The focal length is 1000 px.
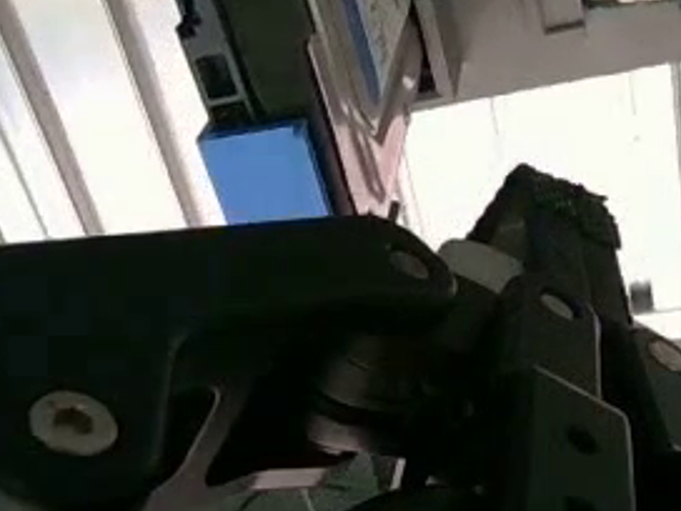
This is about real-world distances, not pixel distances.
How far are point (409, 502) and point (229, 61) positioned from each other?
0.369ft

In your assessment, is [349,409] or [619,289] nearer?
[349,409]

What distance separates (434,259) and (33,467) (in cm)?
5.6

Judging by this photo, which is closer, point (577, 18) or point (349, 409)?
point (349, 409)

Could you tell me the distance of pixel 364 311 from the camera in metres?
0.10

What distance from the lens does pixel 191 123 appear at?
0.36 m

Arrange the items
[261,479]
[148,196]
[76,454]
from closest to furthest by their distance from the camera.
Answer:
[76,454] < [261,479] < [148,196]

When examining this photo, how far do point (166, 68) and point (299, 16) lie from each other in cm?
18.8

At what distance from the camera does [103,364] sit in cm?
8.2

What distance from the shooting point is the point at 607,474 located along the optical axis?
8.7 cm

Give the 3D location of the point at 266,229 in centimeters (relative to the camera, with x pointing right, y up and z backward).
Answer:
(-0.7, 0.3, -10.7)

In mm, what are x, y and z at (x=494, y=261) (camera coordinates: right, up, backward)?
(21, -1, -131)

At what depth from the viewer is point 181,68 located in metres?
0.35

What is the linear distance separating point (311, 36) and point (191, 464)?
9.9 centimetres

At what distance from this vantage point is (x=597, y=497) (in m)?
0.08

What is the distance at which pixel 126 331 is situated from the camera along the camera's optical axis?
3.39 inches

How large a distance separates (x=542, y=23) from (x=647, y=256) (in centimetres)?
10.4

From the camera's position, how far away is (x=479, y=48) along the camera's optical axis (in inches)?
12.62

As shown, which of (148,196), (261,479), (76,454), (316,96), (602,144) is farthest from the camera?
(148,196)

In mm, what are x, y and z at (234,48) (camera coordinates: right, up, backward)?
(-18, 36, -179)

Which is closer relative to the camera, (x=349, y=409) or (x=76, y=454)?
(x=76, y=454)

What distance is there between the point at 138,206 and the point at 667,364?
0.29 m

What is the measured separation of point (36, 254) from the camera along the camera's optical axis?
90 mm
